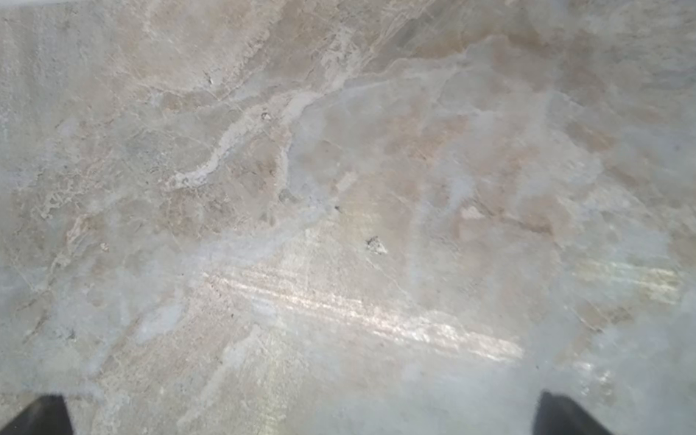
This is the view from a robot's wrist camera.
Operator: Nearer to camera: the spot at pixel (136,34), or the spot at pixel (434,94)?
Robot: the spot at pixel (434,94)
Operator: Report the depth value at the spot at pixel (22,208).
Robot: ~0.281 m
Operator: Depth estimate for the spot at pixel (73,411), please.
Robot: ~0.301 m
Operator: How far from the spot at pixel (434,94) is the spot at pixel (73,411)?
Robot: ~0.270 m
Operator: Tell me the distance from the camera to the spot at pixel (94,346).
Robot: ~0.286 m
